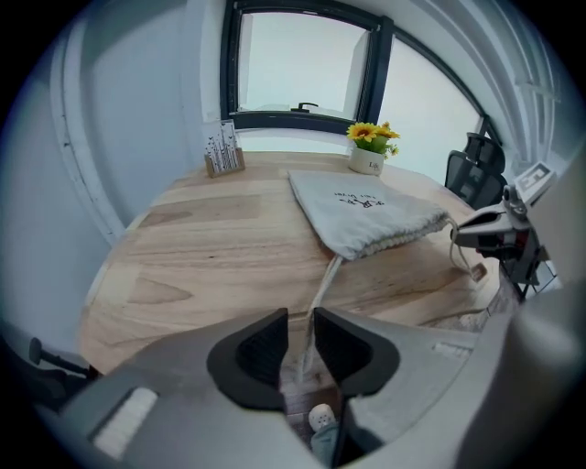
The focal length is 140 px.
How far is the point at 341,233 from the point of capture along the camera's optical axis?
15.8cm

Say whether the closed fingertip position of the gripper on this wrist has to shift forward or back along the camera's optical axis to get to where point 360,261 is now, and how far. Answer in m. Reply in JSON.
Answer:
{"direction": "forward", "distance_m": 0.040}

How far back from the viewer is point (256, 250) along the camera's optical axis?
15.8 cm

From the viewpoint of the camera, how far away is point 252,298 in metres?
0.117

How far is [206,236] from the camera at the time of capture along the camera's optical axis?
0.550ft

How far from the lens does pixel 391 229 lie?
0.515 ft

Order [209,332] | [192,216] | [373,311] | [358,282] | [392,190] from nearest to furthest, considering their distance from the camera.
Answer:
1. [209,332]
2. [373,311]
3. [358,282]
4. [192,216]
5. [392,190]

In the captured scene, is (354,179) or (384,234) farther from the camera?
(354,179)

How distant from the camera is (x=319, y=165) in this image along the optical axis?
1.416 ft

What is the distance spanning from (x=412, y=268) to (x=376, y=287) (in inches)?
2.78

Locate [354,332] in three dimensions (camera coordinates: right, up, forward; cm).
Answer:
(3.2, -5.2, 6.3)

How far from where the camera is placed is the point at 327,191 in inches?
10.28

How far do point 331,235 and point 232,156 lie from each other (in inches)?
14.11

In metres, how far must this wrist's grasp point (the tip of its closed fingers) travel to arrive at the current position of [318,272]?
0.039

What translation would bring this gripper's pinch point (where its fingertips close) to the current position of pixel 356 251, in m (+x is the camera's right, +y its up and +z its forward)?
(0.060, 0.038, 0.038)

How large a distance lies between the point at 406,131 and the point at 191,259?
1459 mm

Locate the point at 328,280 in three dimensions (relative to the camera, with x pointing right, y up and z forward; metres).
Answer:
(0.033, -0.044, 0.134)

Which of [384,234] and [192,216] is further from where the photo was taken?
[192,216]

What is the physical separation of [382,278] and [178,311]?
21.4 centimetres

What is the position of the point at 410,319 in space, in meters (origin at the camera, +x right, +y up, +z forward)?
(0.115, -0.082, 0.103)

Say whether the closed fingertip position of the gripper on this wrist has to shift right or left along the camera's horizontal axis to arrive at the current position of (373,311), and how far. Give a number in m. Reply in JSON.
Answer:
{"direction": "right", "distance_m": 0.065}

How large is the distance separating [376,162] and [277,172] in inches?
12.88

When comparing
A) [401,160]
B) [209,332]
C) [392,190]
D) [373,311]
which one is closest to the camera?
[209,332]

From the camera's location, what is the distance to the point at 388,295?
0.403 feet

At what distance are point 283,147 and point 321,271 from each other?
0.946m

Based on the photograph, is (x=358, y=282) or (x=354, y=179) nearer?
(x=358, y=282)

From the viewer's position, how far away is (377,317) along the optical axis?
108 mm
